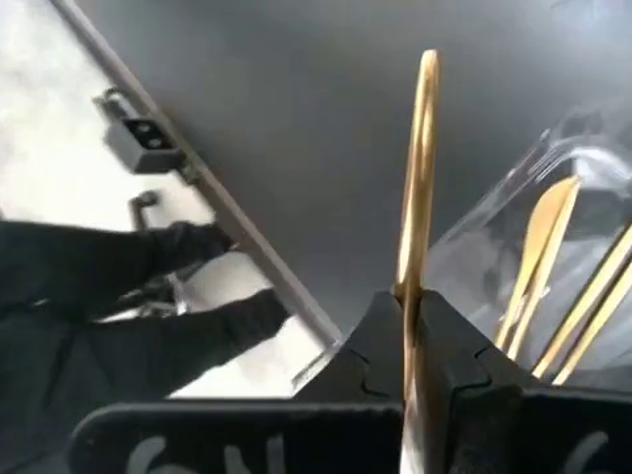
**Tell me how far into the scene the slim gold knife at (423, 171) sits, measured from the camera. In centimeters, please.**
9.9

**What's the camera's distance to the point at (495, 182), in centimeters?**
28.7

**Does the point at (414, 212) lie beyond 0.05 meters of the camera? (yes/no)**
yes

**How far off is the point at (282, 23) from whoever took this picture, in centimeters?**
34.8

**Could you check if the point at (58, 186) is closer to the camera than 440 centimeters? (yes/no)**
yes

